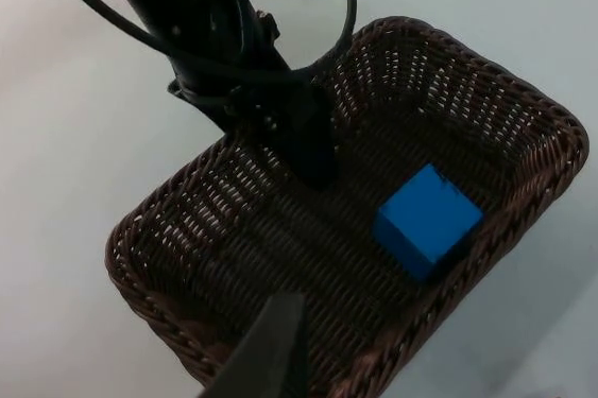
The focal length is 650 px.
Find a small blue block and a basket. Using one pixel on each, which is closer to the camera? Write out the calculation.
Small blue block: pixel (427, 214), depth ~ 41.5 cm
Basket: pixel (232, 234), depth ~ 47.0 cm
Compare the depths: 41.5 < 47.0
Answer: small blue block
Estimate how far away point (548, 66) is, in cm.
56.2
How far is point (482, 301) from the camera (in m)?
0.451
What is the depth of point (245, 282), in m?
0.450
